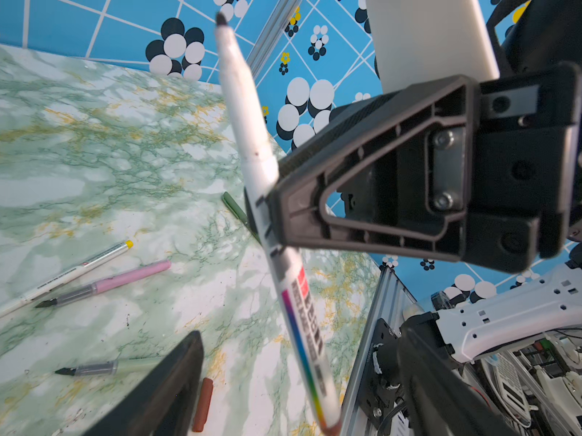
Q1. tcp to the yellow-ended pen at 60,279 along the approach axis, how far
A. 7.7 centimeters
B. 20.6 centimeters
C. 12.6 centimeters
A1. C. 12.6 centimeters

Q2. how much left or right till im lined up with the yellow-ended pen at 60,279
A. right by 23.7 centimeters
B. left by 23.7 centimeters
A2. B. left by 23.7 centimeters

